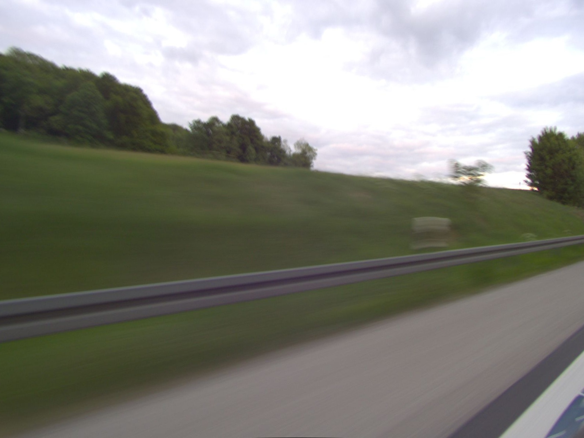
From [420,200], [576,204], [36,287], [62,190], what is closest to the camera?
[36,287]

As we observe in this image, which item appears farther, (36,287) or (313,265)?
(313,265)

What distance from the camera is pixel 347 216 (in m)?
10.9

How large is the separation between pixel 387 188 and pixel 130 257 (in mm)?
12250

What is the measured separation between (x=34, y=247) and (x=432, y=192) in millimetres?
17198

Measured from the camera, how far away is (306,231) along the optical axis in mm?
9415

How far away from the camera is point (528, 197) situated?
30915 mm

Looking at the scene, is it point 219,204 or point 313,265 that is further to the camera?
point 219,204

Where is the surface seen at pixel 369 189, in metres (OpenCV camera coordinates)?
(3.30, -1.20, 15.39)

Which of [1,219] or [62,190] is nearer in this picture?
[1,219]

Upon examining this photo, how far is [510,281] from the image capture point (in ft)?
26.3

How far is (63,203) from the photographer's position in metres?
6.64

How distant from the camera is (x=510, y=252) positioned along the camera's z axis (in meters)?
9.03

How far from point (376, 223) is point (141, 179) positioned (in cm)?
701

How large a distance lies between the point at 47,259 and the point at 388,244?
329 inches

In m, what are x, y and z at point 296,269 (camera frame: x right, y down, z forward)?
(0.11, 1.04, 7.71)

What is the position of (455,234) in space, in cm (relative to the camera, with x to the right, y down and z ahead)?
(657, 60, 1441)

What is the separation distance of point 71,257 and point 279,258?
3.84m

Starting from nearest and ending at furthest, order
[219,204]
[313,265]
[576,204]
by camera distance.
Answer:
[313,265]
[219,204]
[576,204]

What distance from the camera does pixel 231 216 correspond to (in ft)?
28.4

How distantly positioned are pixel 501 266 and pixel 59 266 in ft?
32.2

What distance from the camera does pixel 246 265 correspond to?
7.41m

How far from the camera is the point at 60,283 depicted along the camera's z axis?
5478 millimetres
